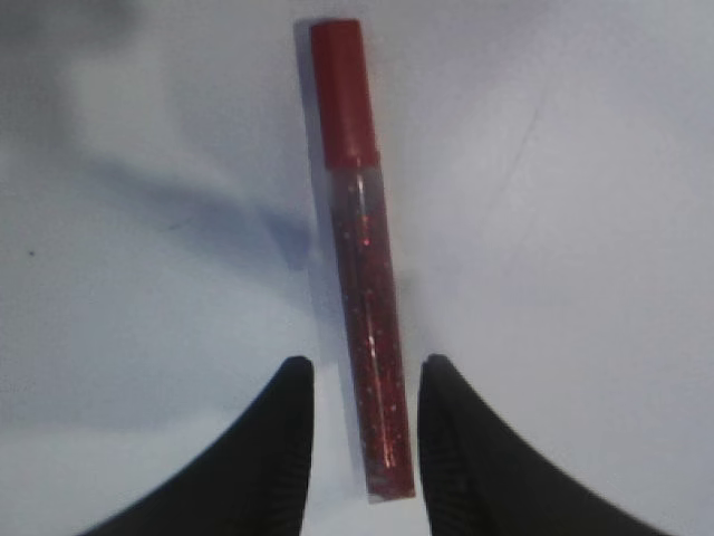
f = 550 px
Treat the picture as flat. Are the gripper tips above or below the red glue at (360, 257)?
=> below
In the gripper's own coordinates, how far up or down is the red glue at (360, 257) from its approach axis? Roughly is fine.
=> up: 1 in
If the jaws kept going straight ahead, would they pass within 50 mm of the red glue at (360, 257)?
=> yes
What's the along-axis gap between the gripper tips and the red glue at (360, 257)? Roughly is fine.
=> 1 in
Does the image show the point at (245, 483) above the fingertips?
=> no
